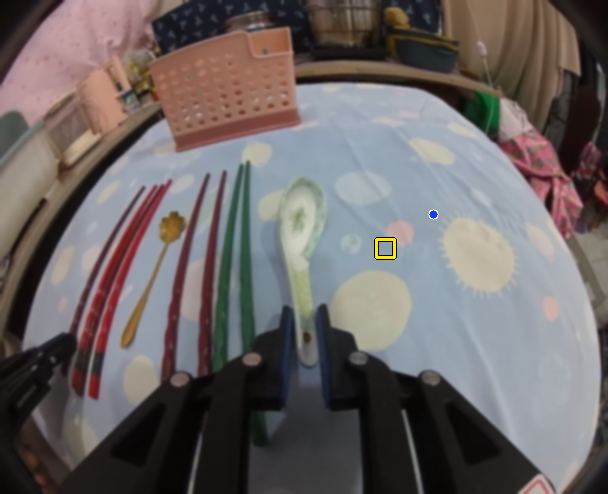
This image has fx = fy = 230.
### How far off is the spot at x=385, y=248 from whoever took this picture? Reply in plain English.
The z-distance from the camera to the spot at x=385, y=248 is 0.147 metres.

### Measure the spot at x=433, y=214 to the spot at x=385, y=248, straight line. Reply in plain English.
The direct distance between the spot at x=433, y=214 and the spot at x=385, y=248 works out to 0.055 metres.

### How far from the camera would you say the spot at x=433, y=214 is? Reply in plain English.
From where the picture was taken, the spot at x=433, y=214 is about 0.159 metres away.

